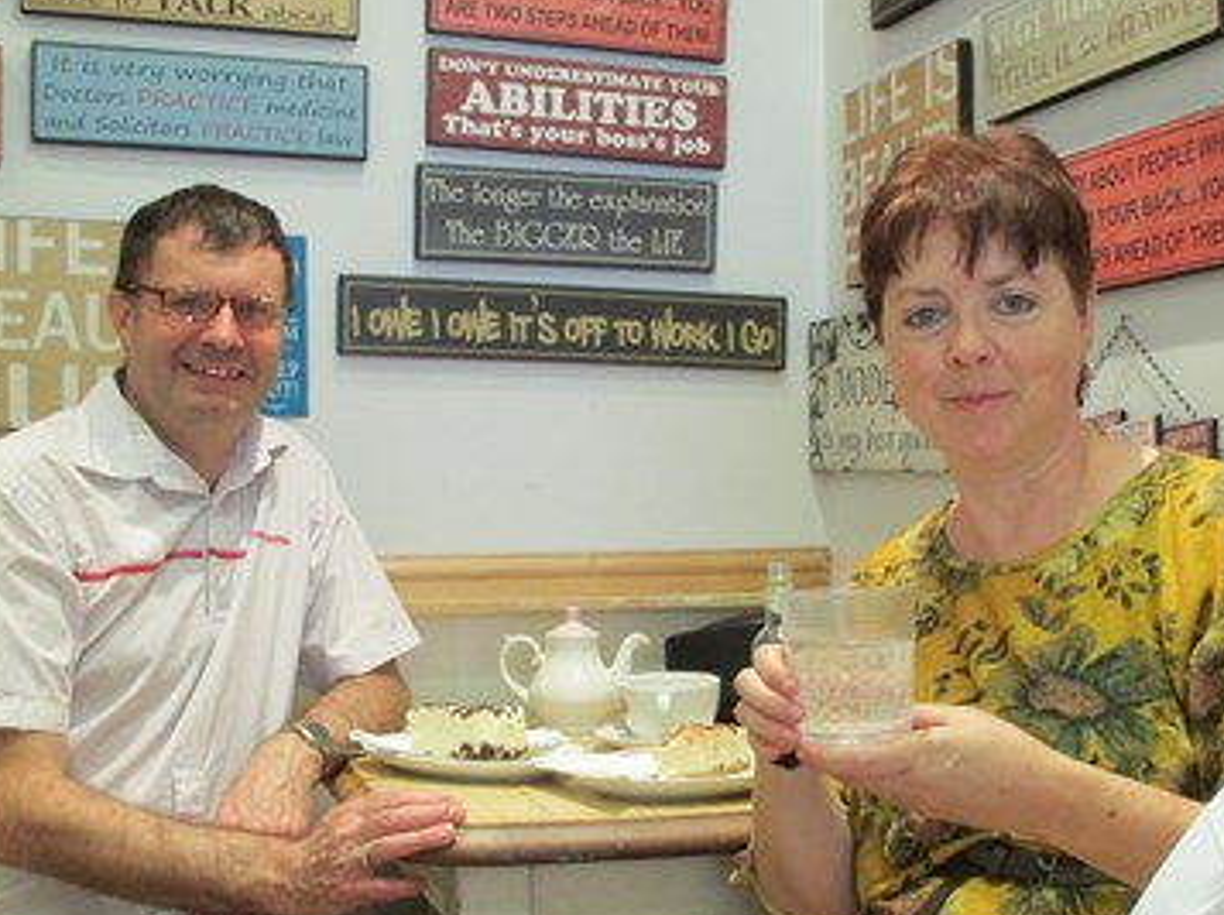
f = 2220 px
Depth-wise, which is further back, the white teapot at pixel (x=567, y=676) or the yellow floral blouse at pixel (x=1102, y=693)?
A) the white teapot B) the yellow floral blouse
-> A
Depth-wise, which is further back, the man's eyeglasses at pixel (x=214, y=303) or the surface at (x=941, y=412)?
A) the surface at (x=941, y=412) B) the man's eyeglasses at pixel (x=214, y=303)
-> B
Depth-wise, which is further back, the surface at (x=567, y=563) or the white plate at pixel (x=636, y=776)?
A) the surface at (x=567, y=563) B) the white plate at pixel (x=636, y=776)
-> A
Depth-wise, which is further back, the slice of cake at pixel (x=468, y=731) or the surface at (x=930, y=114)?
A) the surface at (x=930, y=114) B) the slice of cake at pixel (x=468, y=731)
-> A
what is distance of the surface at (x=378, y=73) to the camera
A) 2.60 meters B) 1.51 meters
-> A
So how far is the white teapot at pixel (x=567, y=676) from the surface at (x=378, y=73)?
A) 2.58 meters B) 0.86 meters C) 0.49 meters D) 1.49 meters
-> B
